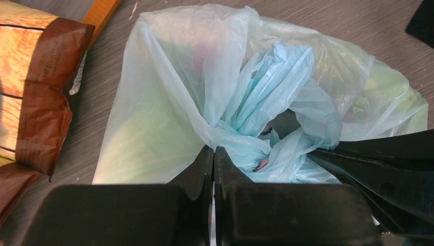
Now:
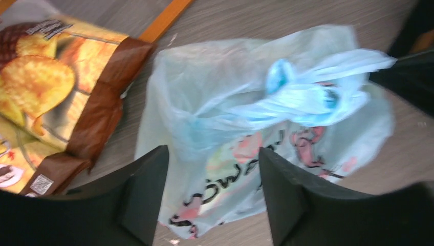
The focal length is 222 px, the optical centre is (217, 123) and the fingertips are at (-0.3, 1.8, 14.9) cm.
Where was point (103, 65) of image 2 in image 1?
[27, 61]
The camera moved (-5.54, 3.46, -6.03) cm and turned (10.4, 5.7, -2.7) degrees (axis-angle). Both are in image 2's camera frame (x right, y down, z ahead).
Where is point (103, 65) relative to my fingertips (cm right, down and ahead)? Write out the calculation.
Same point in image 1: (27, 61)
Lens distortion: small
Corrected for the turn = (27, 61) rotated by (-10.4, -5.7, 2.7) degrees = (-4, 89)
Disparity in x = -4 − 103 = -107 px
Pixels from centre = -4 − 217 = -221 px
Depth = (focal length × move right − pixels from centre × move ahead) ÷ disparity = (222 × (-5.54) − (-221) × (-6.03)) ÷ (-107) = (-1229.88 − 1332.63) ÷ (-107) = -2562.51 ÷ (-107) = 23.9 cm
Right of the camera = (x − centre x) × depth ÷ focal length = (103 − 217) × 23.9 ÷ 222 = -12.3 cm
Down from the camera = (y − centre y) × depth ÷ focal length = (65 − 123) × 23.9 ÷ 222 = -6.2 cm
From the fingertips = (right, down, depth) − fingertips = (-12.3, -6.2, 23.9) − (-0.3, 1.8, 14.9) = (-12.0, -8.0, 9.0) cm
Is that point where the fingertips would close? no
